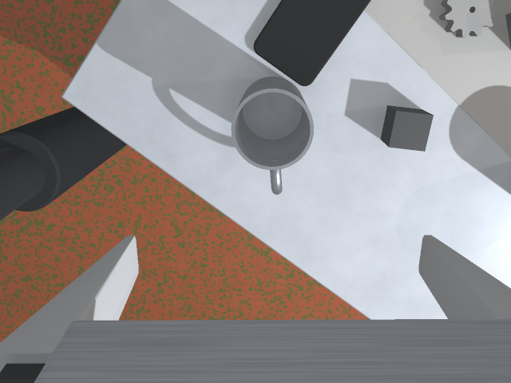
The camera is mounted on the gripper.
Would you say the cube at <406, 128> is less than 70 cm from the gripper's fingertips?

yep

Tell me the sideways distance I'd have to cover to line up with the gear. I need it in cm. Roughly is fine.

right 19

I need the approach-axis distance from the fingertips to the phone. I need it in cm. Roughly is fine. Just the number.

32

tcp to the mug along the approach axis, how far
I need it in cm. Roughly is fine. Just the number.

33

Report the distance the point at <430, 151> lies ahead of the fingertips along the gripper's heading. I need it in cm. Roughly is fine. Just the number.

32

